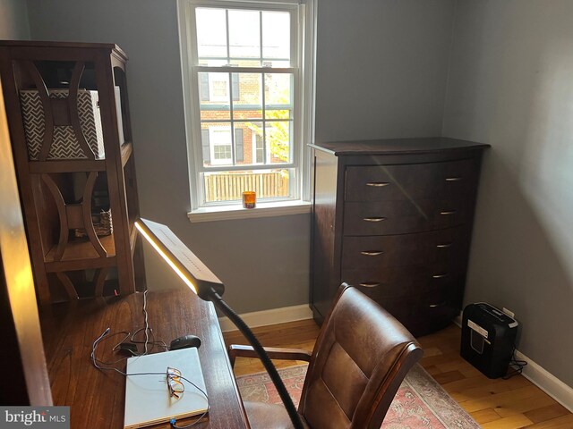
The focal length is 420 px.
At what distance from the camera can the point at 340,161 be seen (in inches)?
90.1

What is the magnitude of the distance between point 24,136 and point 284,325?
198cm

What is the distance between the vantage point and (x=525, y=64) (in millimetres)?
2279

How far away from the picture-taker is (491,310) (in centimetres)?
243

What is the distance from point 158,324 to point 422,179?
1621 mm

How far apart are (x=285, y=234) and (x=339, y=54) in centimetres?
121

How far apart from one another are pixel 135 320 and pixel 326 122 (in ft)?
5.60

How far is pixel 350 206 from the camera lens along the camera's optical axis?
7.79 ft

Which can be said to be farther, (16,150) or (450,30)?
(450,30)

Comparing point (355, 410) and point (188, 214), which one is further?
point (188, 214)

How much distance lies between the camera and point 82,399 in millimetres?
1166

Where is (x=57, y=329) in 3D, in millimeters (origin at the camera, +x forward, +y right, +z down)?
(1518, -830, 418)

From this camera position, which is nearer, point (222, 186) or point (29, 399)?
point (29, 399)

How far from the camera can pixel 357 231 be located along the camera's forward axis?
243 centimetres

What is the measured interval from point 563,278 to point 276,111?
1.88 m

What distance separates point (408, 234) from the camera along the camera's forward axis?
2.48 m

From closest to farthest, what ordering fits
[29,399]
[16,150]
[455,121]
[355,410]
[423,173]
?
[29,399]
[355,410]
[16,150]
[423,173]
[455,121]

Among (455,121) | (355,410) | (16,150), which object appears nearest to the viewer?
(355,410)

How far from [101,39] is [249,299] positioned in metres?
1.81

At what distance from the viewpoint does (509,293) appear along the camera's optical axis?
248cm

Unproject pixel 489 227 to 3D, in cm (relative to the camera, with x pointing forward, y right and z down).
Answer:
(261, 127, 8)

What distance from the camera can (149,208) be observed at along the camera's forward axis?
2.53m

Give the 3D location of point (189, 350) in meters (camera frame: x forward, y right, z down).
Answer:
(1.36, -0.31, 0.44)
